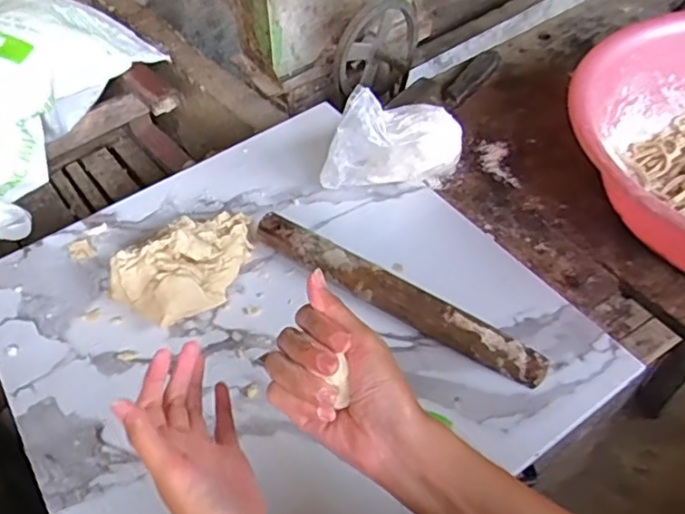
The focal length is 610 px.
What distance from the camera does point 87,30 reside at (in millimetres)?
1107

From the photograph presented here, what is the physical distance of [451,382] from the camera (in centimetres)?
56.9

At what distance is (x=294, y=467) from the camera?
0.51m

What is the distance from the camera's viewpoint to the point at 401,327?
597 millimetres

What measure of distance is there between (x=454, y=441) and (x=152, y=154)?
3.543 ft

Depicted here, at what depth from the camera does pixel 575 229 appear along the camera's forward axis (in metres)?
0.69

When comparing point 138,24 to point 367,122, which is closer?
point 367,122

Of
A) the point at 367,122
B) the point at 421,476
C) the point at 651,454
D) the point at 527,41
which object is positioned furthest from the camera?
the point at 651,454

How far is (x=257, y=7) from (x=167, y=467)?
91.0cm

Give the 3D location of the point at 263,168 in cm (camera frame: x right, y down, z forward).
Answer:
(-10.1, -11.1, 75.1)

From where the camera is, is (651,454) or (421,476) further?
(651,454)

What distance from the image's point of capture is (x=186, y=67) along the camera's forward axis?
1250 millimetres

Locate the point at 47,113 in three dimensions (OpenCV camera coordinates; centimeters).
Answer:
(-51.8, -25.1, 101.8)

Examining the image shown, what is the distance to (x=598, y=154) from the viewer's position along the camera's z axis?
0.59m

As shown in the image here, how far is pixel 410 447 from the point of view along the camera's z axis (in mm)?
346

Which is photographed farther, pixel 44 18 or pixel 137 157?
pixel 137 157

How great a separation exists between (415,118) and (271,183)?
0.19 metres

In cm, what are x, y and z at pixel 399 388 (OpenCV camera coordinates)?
(3.2, 7.5, 35.7)

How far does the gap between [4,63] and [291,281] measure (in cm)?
70.8

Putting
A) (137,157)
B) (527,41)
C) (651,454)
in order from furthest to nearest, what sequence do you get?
1. (651,454)
2. (137,157)
3. (527,41)

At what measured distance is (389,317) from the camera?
60.5cm

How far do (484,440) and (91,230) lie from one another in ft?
1.56

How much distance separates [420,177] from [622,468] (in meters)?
1.03
